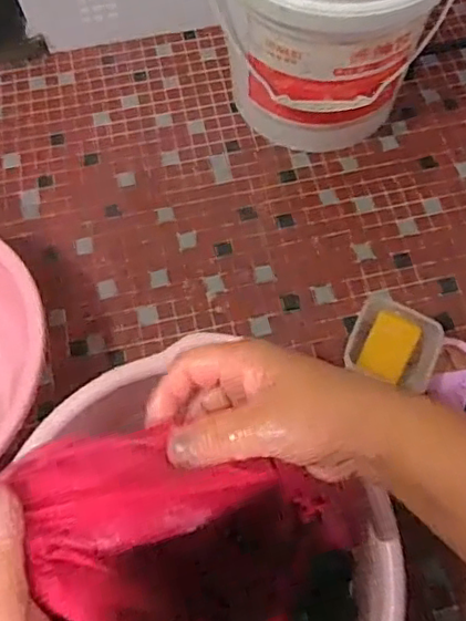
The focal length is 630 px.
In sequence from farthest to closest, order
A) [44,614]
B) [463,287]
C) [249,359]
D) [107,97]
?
[107,97] → [463,287] → [249,359] → [44,614]

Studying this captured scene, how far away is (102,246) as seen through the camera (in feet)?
3.06

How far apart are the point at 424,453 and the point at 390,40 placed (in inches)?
23.19

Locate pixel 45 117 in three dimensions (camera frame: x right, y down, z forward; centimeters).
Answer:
(-30.1, -31.6, 97.9)

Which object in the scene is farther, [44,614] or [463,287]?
[463,287]

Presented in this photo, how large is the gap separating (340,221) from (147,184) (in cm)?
29.5

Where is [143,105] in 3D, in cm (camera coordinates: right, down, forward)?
(-14.7, -34.2, 99.5)

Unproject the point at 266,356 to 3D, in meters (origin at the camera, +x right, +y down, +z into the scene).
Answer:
(0.018, 0.022, 0.362)

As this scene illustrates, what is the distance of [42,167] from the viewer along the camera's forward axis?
3.161ft

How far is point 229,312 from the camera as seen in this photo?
884 millimetres

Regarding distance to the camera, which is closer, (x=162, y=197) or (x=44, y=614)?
(x=44, y=614)

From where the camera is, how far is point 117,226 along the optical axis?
3.083 ft

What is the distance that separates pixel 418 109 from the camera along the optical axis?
3.201ft

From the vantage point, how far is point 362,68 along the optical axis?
779 millimetres

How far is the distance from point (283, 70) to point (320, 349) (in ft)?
1.22

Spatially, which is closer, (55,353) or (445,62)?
(55,353)

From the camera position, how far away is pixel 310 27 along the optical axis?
688mm

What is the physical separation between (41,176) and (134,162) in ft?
0.47

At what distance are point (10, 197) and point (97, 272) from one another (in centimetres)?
18.9

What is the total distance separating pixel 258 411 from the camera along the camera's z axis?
1.139ft

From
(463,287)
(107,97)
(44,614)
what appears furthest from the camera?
(107,97)

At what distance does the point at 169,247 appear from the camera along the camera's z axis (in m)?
0.91

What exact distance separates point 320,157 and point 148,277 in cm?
31.8
